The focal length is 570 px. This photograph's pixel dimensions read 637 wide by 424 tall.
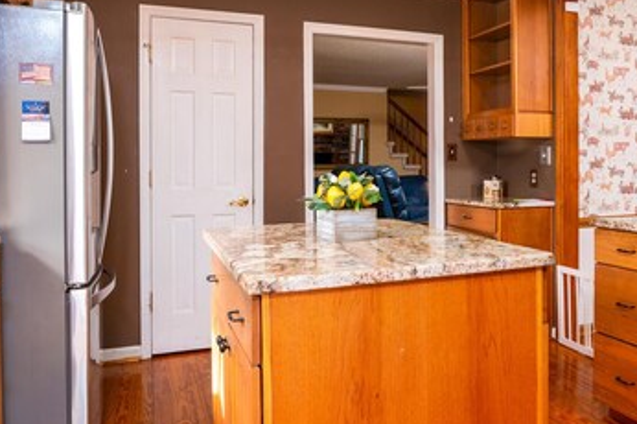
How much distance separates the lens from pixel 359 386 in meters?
1.40

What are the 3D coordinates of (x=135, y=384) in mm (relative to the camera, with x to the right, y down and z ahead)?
(-960, 906, 3233)

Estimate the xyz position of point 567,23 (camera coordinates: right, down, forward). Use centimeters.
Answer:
(170, -128, 361)

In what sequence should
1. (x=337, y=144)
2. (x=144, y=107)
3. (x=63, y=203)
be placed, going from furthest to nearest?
(x=337, y=144), (x=144, y=107), (x=63, y=203)

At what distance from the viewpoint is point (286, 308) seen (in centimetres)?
133

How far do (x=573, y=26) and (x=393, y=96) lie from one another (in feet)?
21.9

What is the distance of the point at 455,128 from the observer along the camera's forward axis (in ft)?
13.8

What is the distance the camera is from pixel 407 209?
608 centimetres

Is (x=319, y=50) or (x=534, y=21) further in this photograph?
(x=319, y=50)

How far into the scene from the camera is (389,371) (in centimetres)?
142

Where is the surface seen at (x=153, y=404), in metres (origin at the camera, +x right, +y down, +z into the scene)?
(-0.79, 0.93, 2.96)

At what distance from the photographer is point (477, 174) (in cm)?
434

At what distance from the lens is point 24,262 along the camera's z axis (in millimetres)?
2181

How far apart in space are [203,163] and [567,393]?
97.6 inches

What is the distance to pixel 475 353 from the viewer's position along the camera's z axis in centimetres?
149

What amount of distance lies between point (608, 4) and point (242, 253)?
144 inches

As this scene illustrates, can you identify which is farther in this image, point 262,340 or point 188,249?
point 188,249

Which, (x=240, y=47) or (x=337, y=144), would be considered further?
(x=337, y=144)

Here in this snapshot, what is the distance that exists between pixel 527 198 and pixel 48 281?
10.0 ft

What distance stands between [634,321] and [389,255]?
4.68 ft

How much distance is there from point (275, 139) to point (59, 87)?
5.83ft

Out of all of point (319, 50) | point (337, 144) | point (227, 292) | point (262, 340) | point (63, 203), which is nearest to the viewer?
point (262, 340)

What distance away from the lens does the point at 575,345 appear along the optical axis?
11.5 feet
